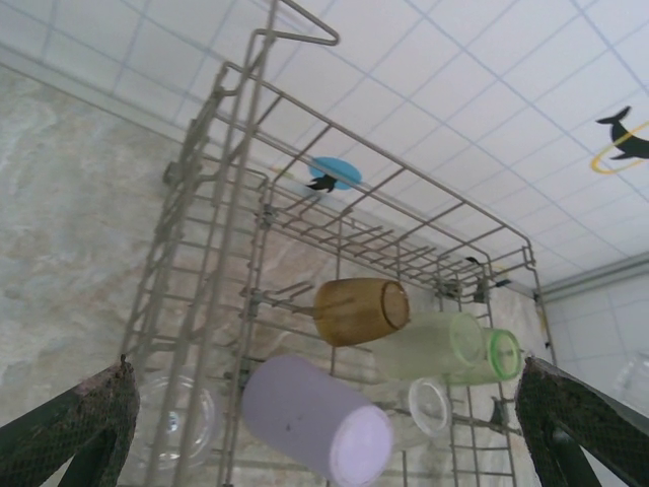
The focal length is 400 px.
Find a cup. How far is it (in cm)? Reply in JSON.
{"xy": [298, 410], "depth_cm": 31.3}
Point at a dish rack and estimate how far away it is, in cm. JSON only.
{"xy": [228, 324], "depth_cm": 43.4}
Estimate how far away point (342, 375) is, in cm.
49.5
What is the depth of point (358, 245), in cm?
55.9
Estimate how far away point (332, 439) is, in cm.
28.0
